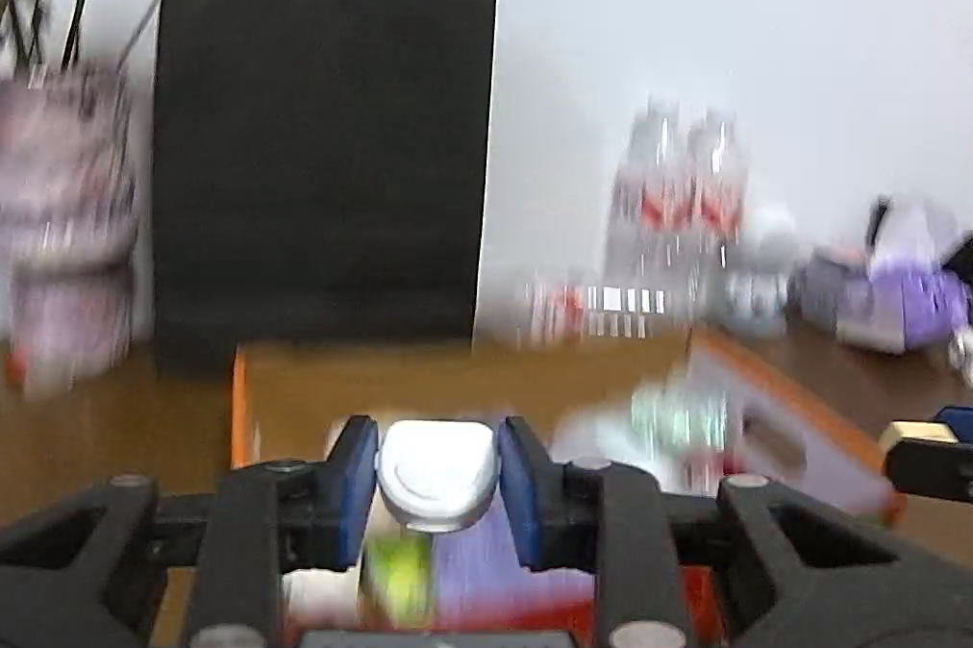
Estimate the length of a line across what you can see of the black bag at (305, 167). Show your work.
True size ≈ 25.1 cm
Endpoints: (153, 161), (485, 175)
Apparent size = sqrt((485 - 153)^2 + (175 - 161)^2) = 332 px
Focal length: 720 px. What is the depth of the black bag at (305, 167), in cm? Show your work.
Distance = focal length * true size / apparent size = 720 * 25.1 / 332 = 54.4 cm
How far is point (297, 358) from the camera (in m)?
0.437
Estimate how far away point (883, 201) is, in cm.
80.4
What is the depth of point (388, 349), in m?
0.576
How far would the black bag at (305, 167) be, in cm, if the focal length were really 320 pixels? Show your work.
Distance = focal length * true size / apparent size = 320 * 25.1 / 332 = 24.2 cm
